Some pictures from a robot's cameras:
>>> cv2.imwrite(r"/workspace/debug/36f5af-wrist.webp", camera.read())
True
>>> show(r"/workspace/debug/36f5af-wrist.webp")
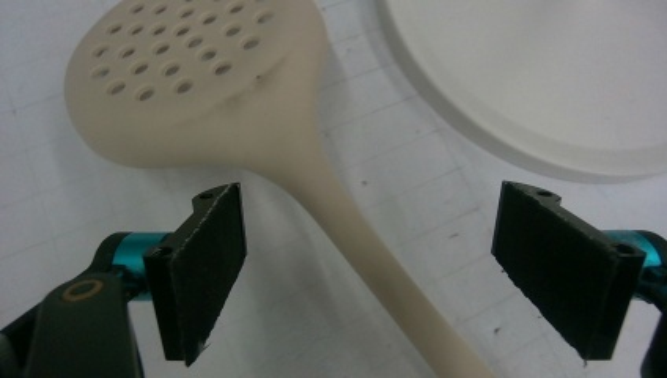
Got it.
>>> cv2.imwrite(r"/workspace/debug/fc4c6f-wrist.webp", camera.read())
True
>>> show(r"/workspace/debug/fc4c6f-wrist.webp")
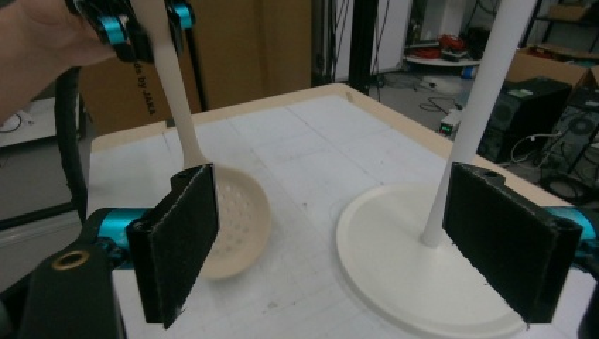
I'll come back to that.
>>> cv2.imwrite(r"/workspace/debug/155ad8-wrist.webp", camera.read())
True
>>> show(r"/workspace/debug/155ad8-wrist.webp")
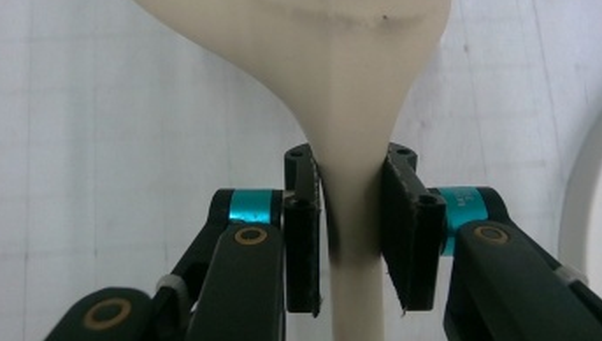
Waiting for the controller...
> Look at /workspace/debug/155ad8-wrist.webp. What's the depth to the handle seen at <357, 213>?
3.6 inches
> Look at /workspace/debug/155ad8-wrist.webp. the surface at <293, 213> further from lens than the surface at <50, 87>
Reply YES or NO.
NO
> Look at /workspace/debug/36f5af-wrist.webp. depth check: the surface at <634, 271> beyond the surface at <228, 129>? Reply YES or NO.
NO
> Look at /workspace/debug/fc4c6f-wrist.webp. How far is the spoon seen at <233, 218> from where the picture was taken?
12.5 inches
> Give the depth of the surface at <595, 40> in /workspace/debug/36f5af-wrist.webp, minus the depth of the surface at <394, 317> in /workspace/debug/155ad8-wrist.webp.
1.1 inches
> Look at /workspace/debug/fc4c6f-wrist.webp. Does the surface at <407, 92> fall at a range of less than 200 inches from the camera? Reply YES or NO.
YES
